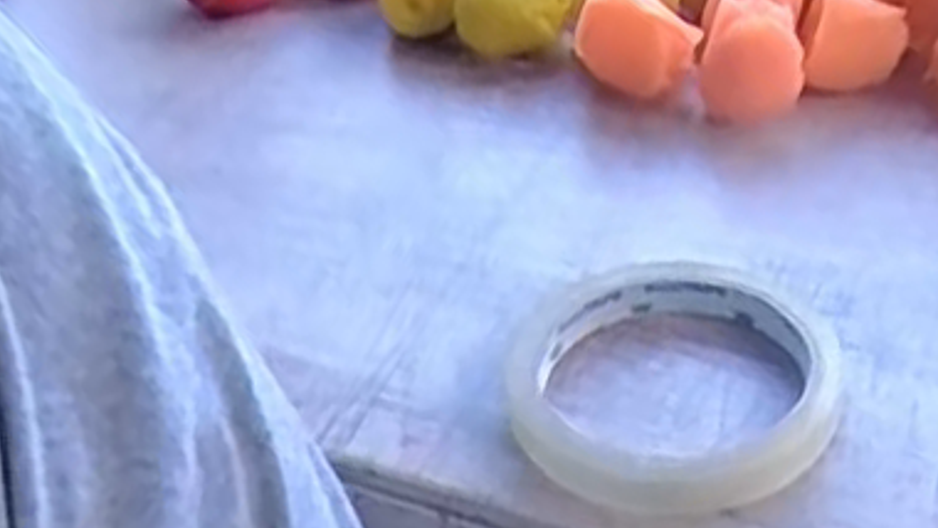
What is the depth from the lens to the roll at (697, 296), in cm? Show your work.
Edges: (505, 387), (842, 387)
Physical size across the view ≈ 9.3 cm
Size in the image = 842 - 505 = 337 px
Focal length ≈ 1440 px
Distance from the camera = focal length * physical size / size in the image = 1440 * 9.3 / 337 = 39.7 cm
